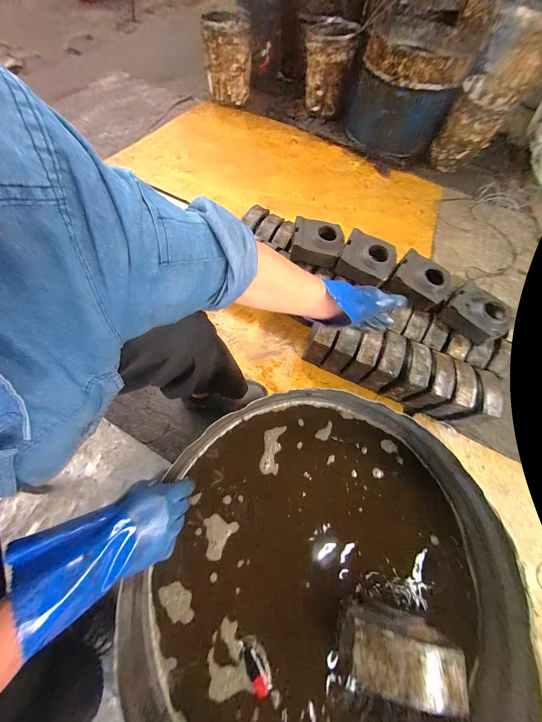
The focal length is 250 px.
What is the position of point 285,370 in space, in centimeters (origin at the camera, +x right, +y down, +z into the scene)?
(5.7, 3.8, 95.6)

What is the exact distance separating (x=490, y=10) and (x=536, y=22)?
0.949 feet

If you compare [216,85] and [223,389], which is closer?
[223,389]

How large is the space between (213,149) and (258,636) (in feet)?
7.25

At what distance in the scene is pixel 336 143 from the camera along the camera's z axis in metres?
1.74

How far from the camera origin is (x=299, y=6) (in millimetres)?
1680

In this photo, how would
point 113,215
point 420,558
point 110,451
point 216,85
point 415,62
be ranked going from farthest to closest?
point 216,85, point 415,62, point 110,451, point 420,558, point 113,215

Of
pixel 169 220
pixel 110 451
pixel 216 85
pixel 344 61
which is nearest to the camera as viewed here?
pixel 169 220

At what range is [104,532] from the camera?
0.31m

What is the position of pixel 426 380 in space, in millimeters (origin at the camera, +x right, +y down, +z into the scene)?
(497, 63, 793)

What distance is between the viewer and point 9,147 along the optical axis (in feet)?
0.43

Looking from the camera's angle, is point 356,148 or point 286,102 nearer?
point 356,148

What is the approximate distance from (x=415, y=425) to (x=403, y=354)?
406mm

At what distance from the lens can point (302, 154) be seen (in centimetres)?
165.4

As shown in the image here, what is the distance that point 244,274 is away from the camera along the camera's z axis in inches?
12.73

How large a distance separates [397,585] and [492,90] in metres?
2.52

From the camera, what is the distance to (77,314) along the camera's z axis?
0.20m

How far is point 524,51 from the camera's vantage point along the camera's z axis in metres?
1.32

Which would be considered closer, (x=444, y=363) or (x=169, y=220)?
(x=169, y=220)

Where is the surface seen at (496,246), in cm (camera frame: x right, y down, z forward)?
(126.2, -64.2, 138.8)

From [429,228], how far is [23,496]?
206.1 centimetres

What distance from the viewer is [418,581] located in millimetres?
444

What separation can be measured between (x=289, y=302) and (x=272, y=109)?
2576mm
